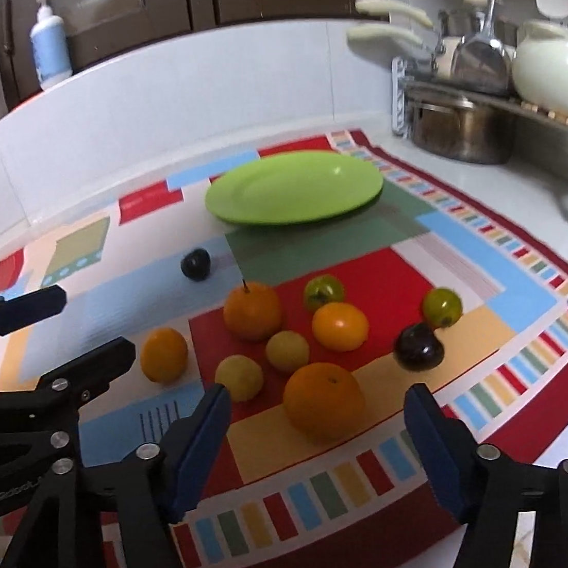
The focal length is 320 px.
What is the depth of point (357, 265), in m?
0.27
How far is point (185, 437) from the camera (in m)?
0.08
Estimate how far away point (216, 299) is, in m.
0.25
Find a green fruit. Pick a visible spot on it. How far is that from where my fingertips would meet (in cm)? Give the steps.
Where the fingertips would meet: pixel (320, 389), depth ≈ 12.9 cm
Green fruit: pixel (443, 304), depth ≈ 20.0 cm
Ahead = object depth − fingertip depth = 20.0 − 12.9 = 7.1 cm
Right of the fingertips ≈ 8.2 cm
Down from the fingertips ≈ -3.5 cm
Distance = √(ahead² + right² + down²) = √(7.1² + 8.2² + (-3.5)²) = 11.4 cm
